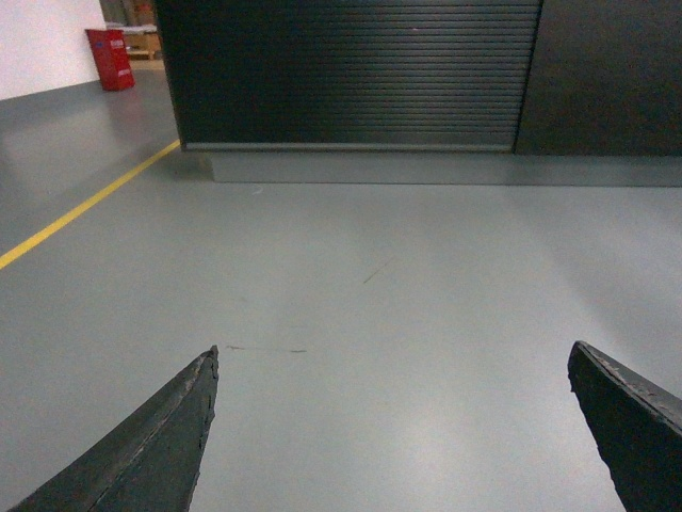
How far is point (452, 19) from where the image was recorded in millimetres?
1421

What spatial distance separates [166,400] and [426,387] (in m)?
0.81

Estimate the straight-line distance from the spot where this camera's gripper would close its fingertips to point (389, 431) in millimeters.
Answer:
708

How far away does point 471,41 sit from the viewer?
145.3 cm

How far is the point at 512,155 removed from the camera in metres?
1.67

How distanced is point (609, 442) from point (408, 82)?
1638 mm

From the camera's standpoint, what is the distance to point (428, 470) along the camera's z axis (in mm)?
685

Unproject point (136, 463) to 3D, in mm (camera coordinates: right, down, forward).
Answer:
(-34, 32, 68)

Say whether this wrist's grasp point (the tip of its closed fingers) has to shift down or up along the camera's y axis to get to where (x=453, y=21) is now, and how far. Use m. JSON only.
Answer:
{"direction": "up", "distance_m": 0.838}

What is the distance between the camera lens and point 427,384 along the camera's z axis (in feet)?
2.77

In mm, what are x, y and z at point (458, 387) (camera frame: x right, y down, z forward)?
(212, 239, 830)

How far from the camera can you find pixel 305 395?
2.700 ft

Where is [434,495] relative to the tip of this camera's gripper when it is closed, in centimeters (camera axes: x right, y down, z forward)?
(12.1, 33.2, 55.3)

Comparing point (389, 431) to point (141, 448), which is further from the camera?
point (389, 431)

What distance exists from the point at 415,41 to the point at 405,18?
78 mm

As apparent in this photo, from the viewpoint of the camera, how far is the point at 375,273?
4.048 feet

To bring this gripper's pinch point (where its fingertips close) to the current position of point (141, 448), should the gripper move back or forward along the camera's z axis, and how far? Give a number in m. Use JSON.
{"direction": "back", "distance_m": 0.032}

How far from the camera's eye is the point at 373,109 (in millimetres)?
1609

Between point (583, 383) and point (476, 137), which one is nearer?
point (583, 383)

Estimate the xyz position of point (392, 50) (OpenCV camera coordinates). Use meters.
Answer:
(0.152, -0.755, 1.500)

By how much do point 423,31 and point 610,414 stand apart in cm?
161.1

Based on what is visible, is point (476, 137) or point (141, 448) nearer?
point (141, 448)

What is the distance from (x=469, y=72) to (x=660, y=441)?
164.9 centimetres

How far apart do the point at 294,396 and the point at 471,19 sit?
1.33m

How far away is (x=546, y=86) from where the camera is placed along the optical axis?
1.50m

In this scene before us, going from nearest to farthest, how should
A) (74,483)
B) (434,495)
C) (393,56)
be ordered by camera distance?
(74,483)
(434,495)
(393,56)

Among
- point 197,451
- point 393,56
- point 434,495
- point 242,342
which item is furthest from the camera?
point 393,56
